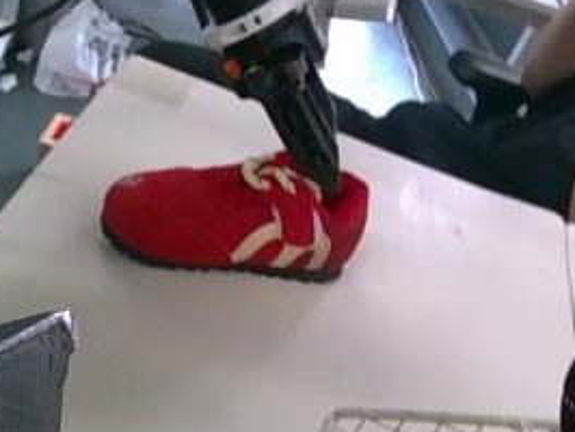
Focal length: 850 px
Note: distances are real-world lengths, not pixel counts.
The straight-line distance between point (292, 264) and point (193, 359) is 95 millimeters.
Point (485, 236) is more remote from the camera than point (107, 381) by 215 millimeters.
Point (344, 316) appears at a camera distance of 530 millimeters.
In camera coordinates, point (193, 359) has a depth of 466 millimeters.
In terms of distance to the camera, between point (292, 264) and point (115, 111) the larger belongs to point (115, 111).
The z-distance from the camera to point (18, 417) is 85 millimeters.
